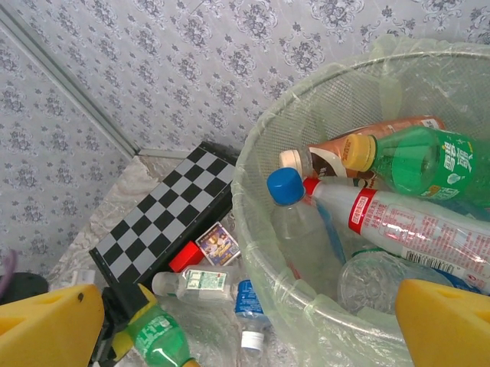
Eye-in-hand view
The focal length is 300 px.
forward gripper travel left to the blue cap @ (285, 183) (mm)	165
horizontal and vertical fingertip correction for the bin @ (409, 76) (mm; count right and up as positive)	[+161, +43]
the bin @ (409, 76) forward separation from the jaw tips along the approach axis (mm)	240
the yellow cap @ (360, 147) L-R distance from jaws (mm; count right as positive)	+91
fingertip distance (the green bottle @ (424, 162)) (mm)	206
the blue cap @ (285, 183) lateral offset from the gripper axis (mm; count right as positive)	+33
forward reach from fingertips to the blue-capped bottle @ (308, 250) (mm)	152
